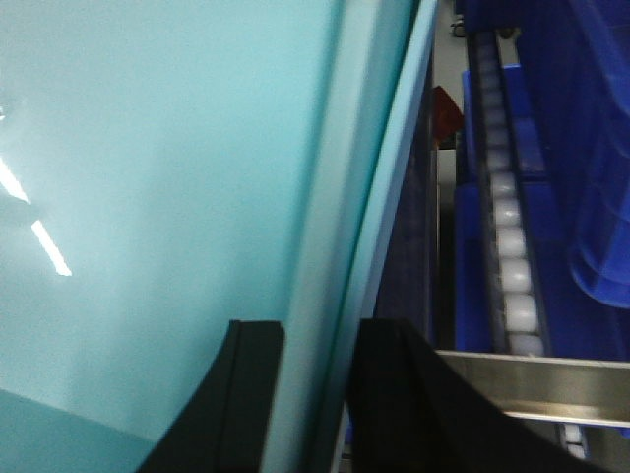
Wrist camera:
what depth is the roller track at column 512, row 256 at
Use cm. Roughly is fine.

About 42cm

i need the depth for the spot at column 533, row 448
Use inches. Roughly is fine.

About 3in

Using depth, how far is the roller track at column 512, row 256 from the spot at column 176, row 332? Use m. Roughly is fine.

About 0.33m

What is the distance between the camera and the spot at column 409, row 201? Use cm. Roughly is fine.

About 42cm

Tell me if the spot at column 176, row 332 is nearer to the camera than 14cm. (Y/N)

N

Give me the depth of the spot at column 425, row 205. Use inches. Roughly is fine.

About 16in

